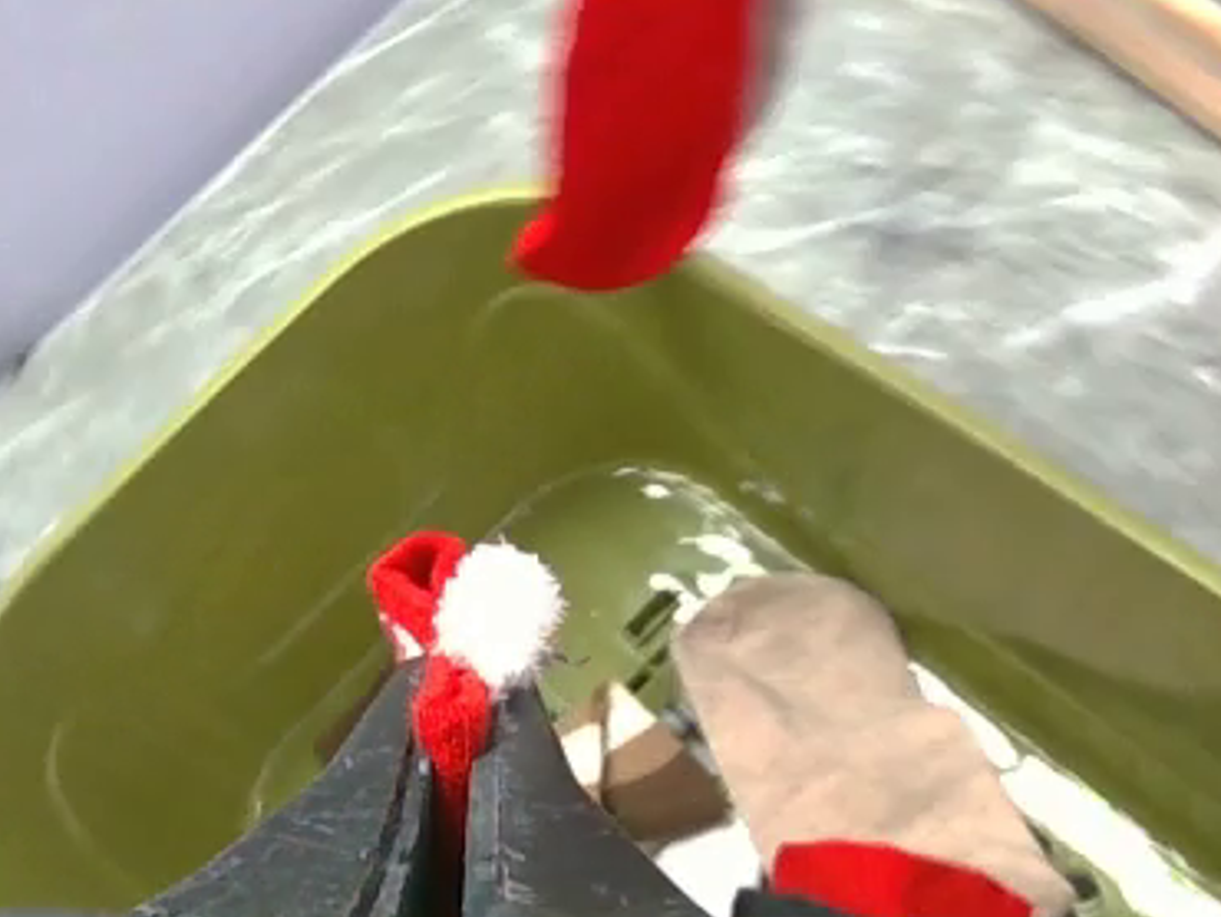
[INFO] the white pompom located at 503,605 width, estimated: 1.3 centimetres
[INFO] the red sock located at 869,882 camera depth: 35.3 centimetres
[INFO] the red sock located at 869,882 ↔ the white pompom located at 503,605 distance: 25.8 centimetres
